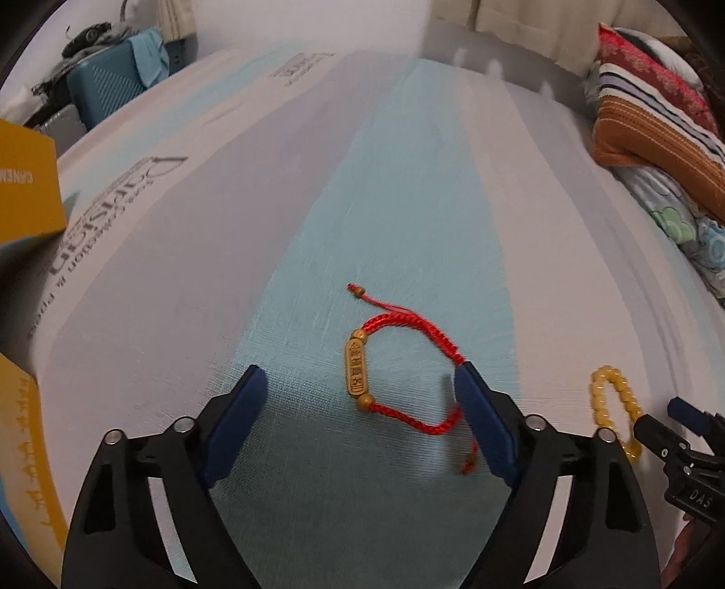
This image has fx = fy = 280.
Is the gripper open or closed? The gripper is open.
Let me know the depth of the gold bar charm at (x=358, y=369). 12.6 cm
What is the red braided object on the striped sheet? A cord bracelet
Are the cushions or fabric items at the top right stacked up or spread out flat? Stacked up
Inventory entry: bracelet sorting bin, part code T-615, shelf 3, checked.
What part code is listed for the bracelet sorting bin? The part code listed is T-615.
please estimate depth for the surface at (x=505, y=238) 19.8 cm
